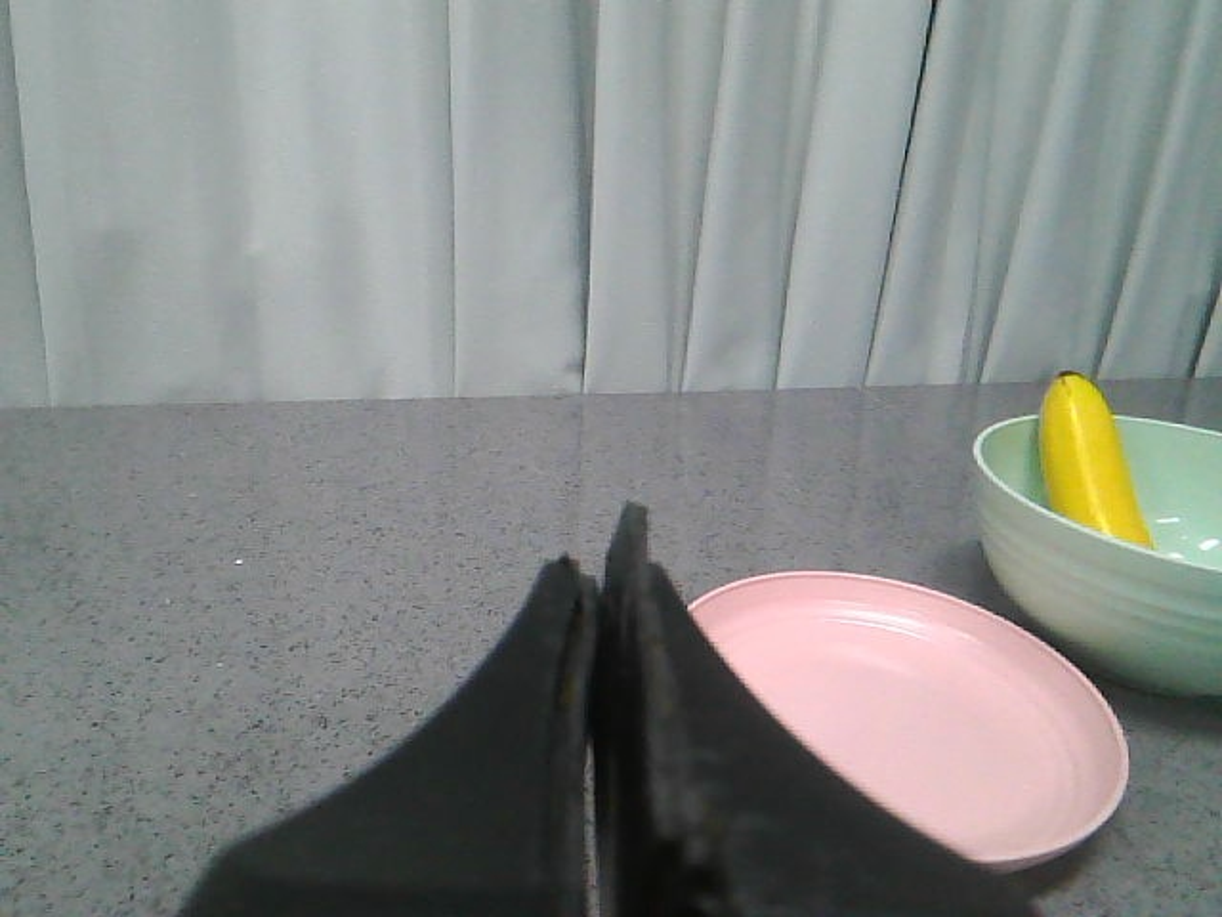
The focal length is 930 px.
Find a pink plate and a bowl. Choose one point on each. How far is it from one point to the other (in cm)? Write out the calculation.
Pink plate: at (940, 707), depth ≈ 43.7 cm
Bowl: at (1131, 610), depth ≈ 41.5 cm
Difference in the image plane ≈ 9.1 cm
Depth difference = 43.7 - 41.5 = 2.2 cm
Distance = √(difference in the image plane² + depth difference²) = √(9.1² + 2.2²) = 9.4 cm
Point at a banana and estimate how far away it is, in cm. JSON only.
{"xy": [1089, 482], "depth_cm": 50.3}
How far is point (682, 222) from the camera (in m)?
0.840
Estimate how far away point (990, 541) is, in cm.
48.4
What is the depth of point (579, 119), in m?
0.781
